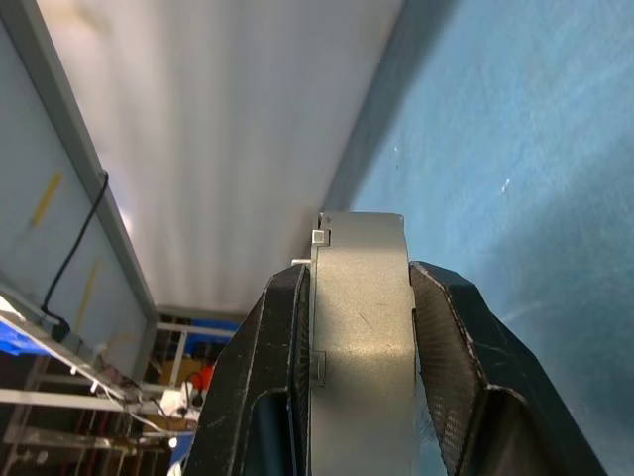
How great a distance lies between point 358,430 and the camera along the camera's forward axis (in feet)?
0.266

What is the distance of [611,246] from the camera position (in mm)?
135

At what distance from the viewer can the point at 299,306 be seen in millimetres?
74

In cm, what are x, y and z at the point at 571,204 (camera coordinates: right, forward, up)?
(10.3, 15.5, 1.4)

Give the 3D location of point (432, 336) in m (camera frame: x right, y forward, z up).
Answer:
(0.023, 0.077, -0.019)

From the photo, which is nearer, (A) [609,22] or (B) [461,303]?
(B) [461,303]

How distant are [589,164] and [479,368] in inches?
5.08

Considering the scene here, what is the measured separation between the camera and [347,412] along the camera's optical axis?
81 mm

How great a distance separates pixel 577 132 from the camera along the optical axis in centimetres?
15.8

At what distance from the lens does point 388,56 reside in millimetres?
487

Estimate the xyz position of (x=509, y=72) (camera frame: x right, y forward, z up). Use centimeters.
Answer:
(10.8, 21.4, 9.2)

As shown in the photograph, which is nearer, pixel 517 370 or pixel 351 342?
pixel 517 370

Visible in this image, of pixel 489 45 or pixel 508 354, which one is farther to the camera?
pixel 489 45

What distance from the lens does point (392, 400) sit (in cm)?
8.0

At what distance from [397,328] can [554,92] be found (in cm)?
15.4

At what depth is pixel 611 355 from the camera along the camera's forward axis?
0.128m

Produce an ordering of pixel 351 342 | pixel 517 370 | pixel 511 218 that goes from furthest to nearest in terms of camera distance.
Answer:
1. pixel 511 218
2. pixel 351 342
3. pixel 517 370

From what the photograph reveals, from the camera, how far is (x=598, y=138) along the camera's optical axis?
14.7cm

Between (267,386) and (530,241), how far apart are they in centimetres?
15.6

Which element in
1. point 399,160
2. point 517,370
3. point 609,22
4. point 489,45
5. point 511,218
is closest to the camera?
point 517,370
